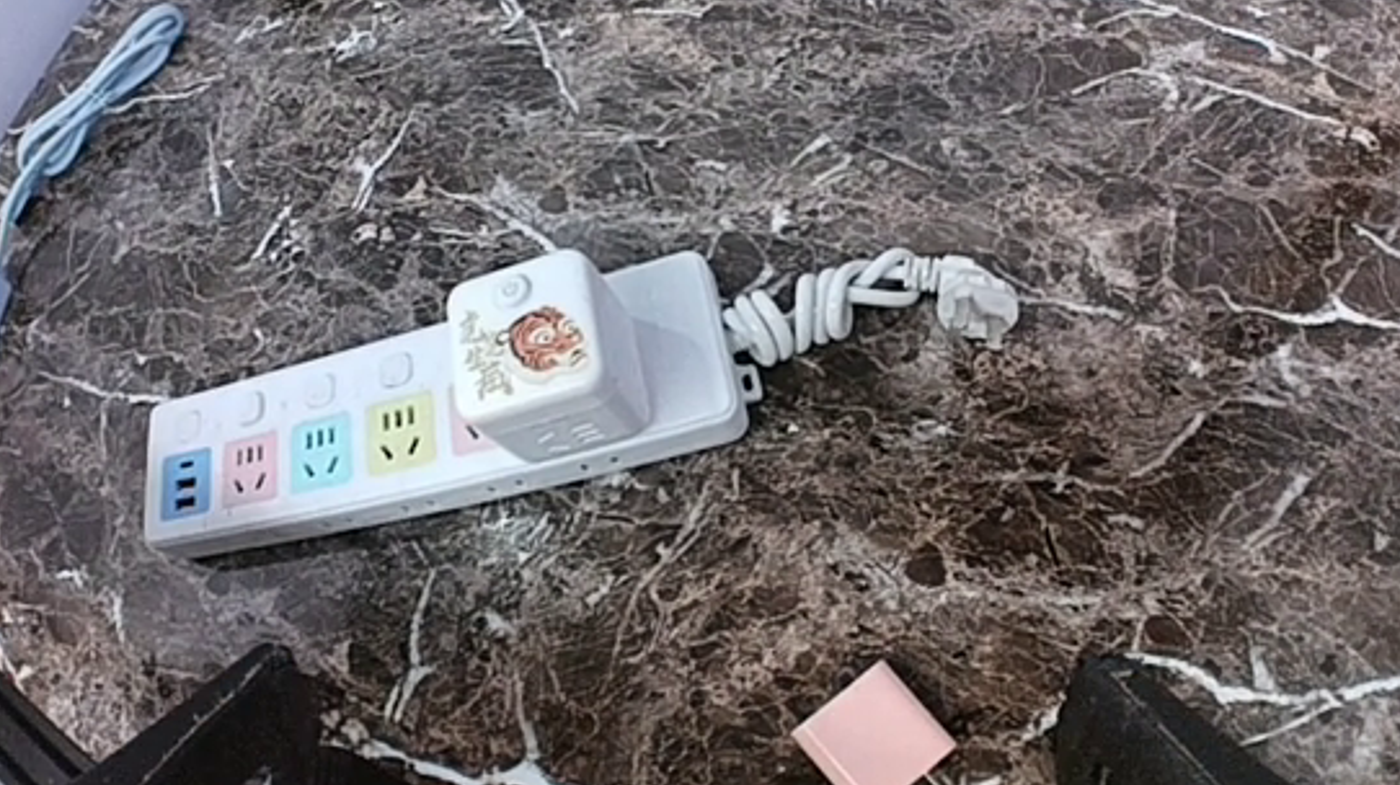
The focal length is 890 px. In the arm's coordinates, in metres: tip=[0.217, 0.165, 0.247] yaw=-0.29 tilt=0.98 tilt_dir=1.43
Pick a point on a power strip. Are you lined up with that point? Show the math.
Power strip: at (352, 440)
Going straight down, the gripper lands at: (824, 718)
Gap right in the picture ≈ -0.198 m
Gap up in the picture ≈ 0.114 m
Picture right, in the arm's axes = (cos(yaw), sin(yaw)) = (cos(-0.29), sin(-0.29)) = (0.958, -0.286)
Picture up, in the arm's axes = (-sin(yaw), cos(yaw)) = (0.286, 0.958)
Move = gap right × picture right + gap up × picture up = -0.198 × (0.958, -0.286) + 0.114 × (0.286, 0.958) = (-0.157, 0.166) m
New position = tip + move = (0.217, 0.165) + (-0.157, 0.166) = (0.060, 0.331) m
Distance to move = √((-0.157)² + 0.166²) = 0.228 m
Lined up (within 0.02 m)? 0.228 ≥ 0.02, so no
